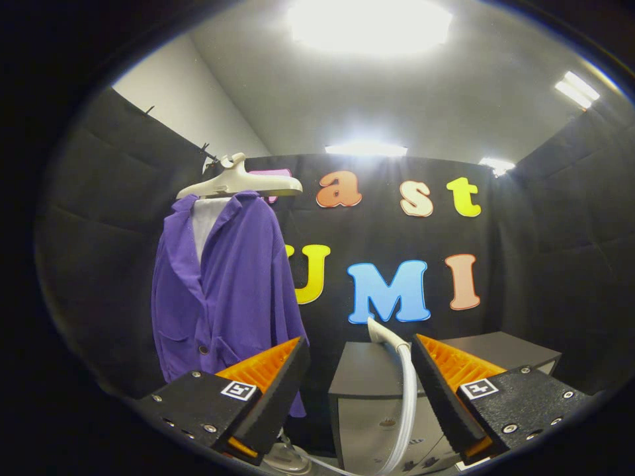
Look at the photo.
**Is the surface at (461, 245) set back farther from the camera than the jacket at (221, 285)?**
yes

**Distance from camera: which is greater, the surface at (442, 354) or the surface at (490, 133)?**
The surface at (490, 133) sits farther back.

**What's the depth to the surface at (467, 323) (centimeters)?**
That's 68.5 cm.

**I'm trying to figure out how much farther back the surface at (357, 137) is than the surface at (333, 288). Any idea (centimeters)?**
Estimated 169.8 cm.

